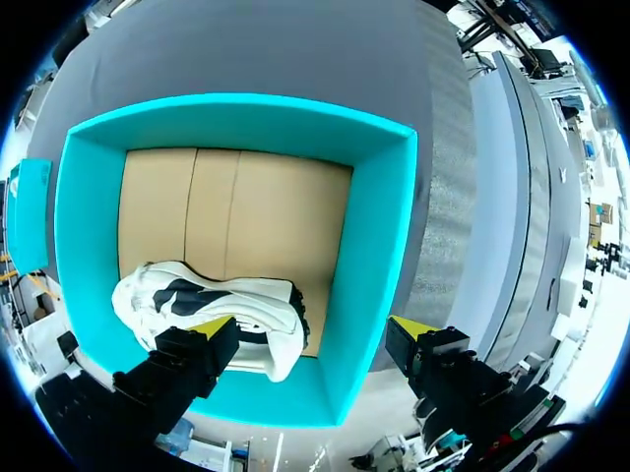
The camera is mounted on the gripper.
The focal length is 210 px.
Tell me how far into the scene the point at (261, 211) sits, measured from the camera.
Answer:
Roughly 25.0 cm.
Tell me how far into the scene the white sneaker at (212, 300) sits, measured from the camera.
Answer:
Roughly 19.0 cm.
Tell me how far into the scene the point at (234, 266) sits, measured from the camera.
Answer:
Roughly 25.5 cm.
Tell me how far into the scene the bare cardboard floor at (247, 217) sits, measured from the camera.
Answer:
Roughly 24.9 cm.
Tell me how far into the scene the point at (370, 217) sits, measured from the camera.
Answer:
Roughly 18.6 cm.
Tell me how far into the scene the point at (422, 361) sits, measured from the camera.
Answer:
Roughly 6.5 cm.
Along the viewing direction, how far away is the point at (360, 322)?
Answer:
Roughly 17.2 cm.
